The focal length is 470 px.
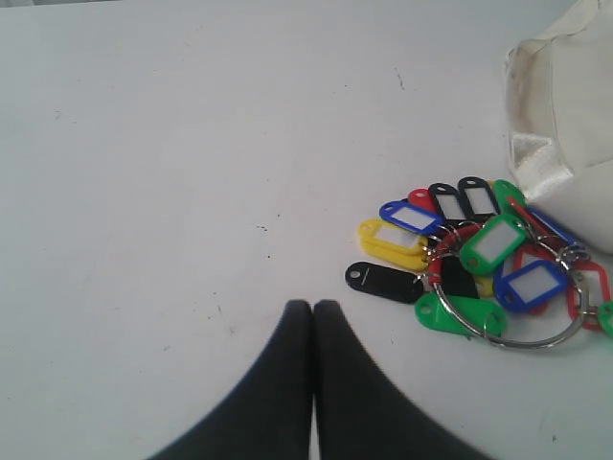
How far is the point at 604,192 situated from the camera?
0.272 metres

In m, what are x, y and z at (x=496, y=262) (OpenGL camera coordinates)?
(0.113, -0.031, -0.279)

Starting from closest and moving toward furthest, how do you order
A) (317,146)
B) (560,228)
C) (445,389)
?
(445,389) → (560,228) → (317,146)

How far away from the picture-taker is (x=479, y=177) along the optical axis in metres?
0.351

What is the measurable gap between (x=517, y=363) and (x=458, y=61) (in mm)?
336

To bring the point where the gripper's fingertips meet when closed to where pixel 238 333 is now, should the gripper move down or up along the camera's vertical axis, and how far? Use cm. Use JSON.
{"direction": "down", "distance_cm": 3.8}

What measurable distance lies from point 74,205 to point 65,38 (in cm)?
32.4

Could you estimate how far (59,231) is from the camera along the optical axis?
1.084 feet

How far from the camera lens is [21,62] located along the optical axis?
53.3 cm

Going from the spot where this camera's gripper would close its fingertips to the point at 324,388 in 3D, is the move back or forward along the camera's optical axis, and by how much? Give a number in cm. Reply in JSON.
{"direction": "back", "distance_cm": 4.0}

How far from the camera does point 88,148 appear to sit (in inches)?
15.90

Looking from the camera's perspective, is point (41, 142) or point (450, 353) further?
point (41, 142)

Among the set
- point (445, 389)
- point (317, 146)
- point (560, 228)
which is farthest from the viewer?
point (317, 146)

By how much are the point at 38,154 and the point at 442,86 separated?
14.37 inches

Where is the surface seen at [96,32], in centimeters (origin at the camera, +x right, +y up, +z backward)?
(-25.6, 21.7, -58.4)

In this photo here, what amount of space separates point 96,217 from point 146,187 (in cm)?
4.2

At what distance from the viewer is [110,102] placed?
0.460m

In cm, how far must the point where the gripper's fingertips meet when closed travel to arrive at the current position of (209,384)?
14.6

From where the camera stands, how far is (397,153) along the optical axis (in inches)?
14.88

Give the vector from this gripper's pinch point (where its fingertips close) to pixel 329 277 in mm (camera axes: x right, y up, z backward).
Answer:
(13, -10, -171)

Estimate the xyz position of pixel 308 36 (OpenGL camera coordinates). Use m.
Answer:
(0.005, 0.199, -0.548)

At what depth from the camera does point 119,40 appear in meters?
0.565

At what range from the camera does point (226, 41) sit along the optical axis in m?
0.551

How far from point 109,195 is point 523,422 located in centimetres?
30.3

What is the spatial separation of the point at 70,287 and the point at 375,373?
0.866ft

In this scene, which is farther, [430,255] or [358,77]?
[358,77]

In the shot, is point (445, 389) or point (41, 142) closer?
point (445, 389)
